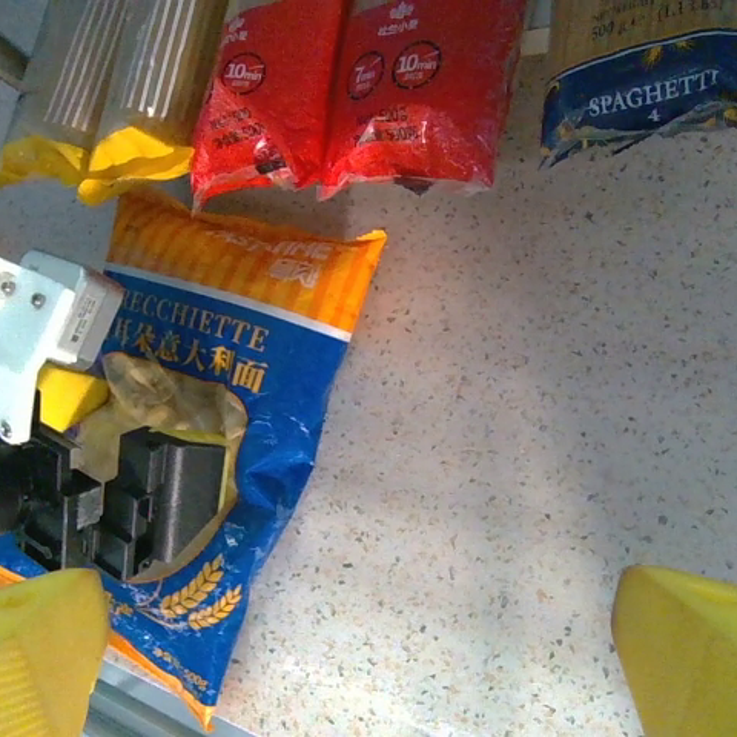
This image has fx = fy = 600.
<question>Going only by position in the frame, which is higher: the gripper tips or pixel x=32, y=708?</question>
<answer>the gripper tips</answer>
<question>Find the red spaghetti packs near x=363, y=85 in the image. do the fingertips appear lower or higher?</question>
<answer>lower</answer>
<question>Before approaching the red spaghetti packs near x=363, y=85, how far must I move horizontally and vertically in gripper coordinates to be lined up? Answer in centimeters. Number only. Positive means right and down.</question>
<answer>0.3, -7.0</answer>
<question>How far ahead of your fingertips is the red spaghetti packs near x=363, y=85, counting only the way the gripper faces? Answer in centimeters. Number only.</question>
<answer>20.9</answer>
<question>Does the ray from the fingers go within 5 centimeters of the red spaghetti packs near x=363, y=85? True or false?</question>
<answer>false</answer>
